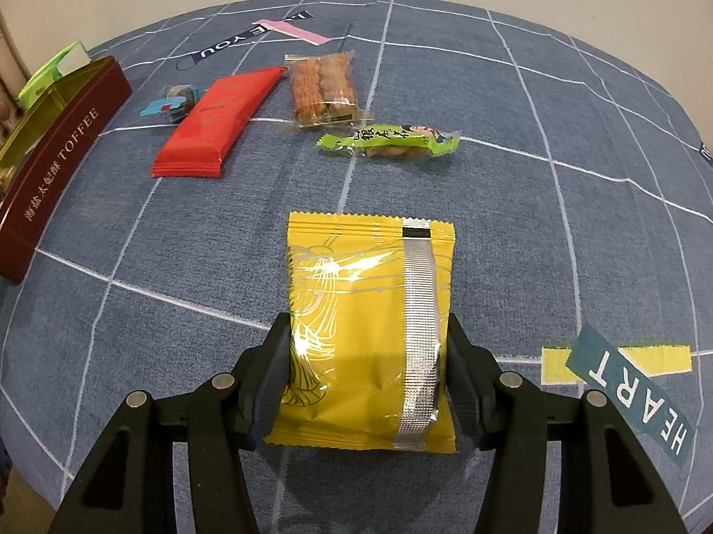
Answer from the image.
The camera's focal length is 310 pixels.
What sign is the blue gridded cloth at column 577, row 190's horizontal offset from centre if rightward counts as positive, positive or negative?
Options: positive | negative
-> positive
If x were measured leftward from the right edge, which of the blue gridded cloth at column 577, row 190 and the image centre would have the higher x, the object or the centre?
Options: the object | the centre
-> the centre
